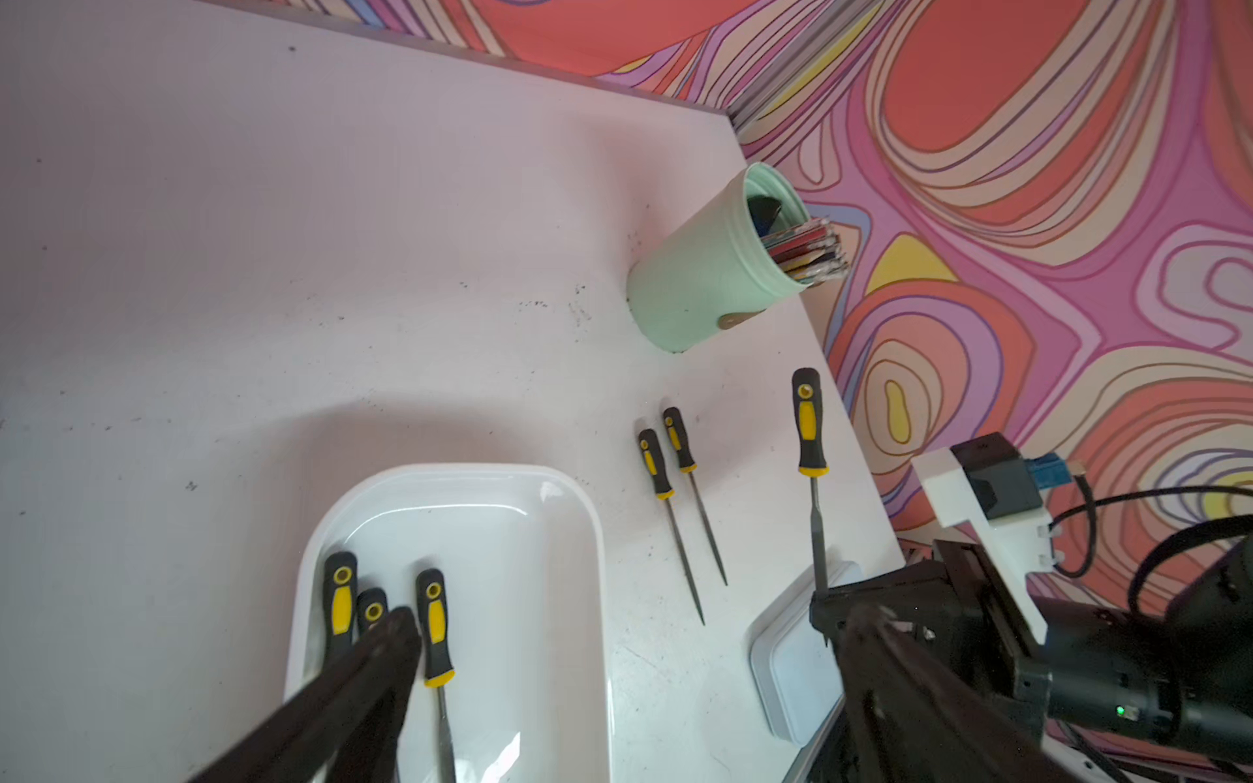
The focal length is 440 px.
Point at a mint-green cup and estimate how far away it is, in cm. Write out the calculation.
Location: (707, 281)
Edge pixels: (685, 222), (762, 310)
Apparent size = √((762 - 685)² + (310 - 222)²) = 117 px
Physical size ≈ 10.1 cm
Depth = focal length × physical size / apparent size = 440 × 10.1 / 117 = 38.0 cm
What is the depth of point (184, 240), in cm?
25.7
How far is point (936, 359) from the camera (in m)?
0.630
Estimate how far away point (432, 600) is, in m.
0.267
